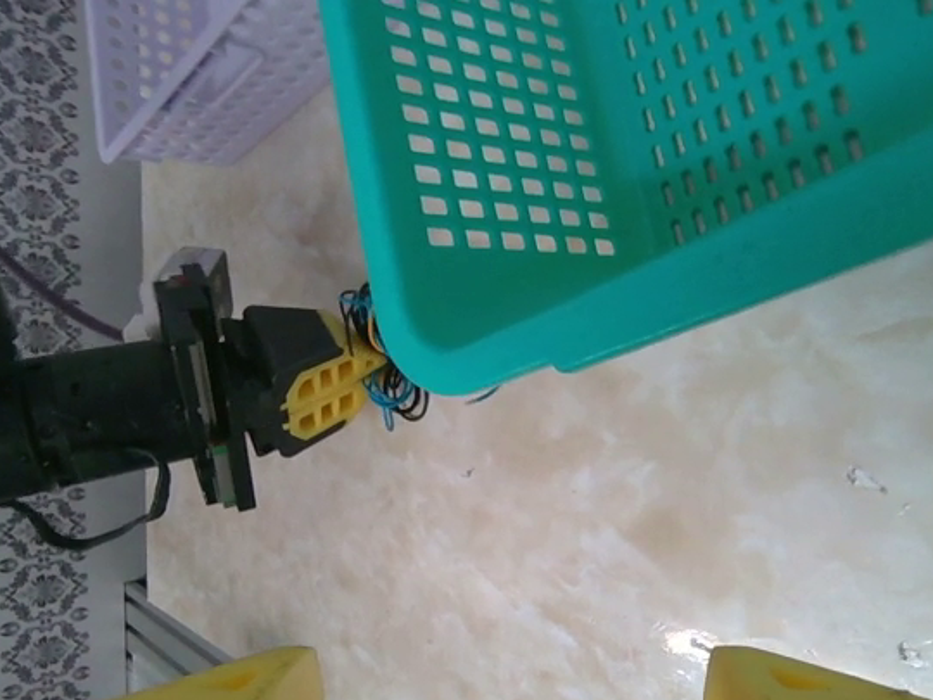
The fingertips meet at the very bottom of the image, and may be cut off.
### How far past the fingertips, in the pointing direction, is the teal basket at (648, 156), in millimeters?
203 mm

### Hey, is the hand aimed at the teal basket at (648, 156) to within about 40 mm? (Y/N)
N

### what move, relative to the hand itself, reaches the lavender basket at (201, 70)
Report lengths in millimeters.
159 mm left, 85 mm up, 324 mm forward

